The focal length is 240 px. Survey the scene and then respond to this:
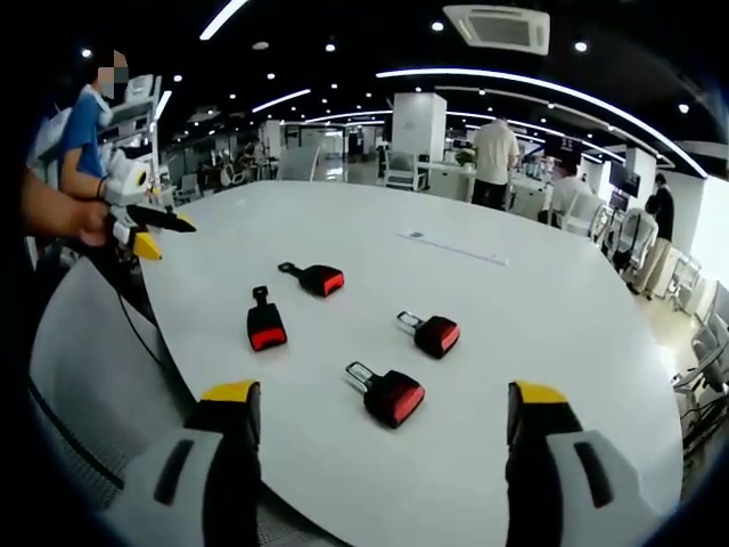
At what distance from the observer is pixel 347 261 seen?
0.50 meters

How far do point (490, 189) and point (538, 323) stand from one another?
8.245 feet

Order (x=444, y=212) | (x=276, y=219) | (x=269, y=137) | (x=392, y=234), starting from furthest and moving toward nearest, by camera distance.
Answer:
(x=269, y=137)
(x=444, y=212)
(x=276, y=219)
(x=392, y=234)

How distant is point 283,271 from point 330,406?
1.006 feet

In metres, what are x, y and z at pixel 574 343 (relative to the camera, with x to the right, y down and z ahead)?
(0.329, 0.105, 0.282)

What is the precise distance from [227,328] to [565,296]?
63.9cm

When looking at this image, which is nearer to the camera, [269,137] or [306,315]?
[306,315]

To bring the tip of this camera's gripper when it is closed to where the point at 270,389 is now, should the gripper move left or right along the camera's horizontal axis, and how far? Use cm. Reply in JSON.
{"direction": "left", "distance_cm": 12.0}

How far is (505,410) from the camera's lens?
0.21 meters

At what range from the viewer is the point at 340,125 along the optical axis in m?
5.55

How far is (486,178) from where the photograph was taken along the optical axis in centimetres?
227.4

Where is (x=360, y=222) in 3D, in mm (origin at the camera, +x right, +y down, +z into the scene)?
(-42, -173, 722)

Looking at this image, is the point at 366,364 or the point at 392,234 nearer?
the point at 366,364

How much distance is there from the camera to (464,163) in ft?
9.57

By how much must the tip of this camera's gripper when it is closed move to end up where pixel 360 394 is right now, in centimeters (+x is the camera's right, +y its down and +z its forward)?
(-1.9, 6.2, 11.0)

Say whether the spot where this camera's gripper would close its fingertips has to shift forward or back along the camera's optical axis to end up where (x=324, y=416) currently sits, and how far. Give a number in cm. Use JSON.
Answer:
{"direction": "forward", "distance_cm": 8.4}

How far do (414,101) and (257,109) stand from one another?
416.0 cm

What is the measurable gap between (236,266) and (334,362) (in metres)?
0.35

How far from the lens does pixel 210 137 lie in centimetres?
426.4

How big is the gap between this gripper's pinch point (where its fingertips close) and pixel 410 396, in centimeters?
10.3

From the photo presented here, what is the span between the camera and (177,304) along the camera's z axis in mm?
342

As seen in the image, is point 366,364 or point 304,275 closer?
point 366,364

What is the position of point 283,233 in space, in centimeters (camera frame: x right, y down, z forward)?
(-26.1, -13.3, 64.5)

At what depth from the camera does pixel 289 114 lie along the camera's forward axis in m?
5.50

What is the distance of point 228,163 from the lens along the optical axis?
454.9cm

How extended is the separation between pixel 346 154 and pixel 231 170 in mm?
2948

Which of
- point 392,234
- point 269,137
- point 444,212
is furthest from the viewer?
point 269,137
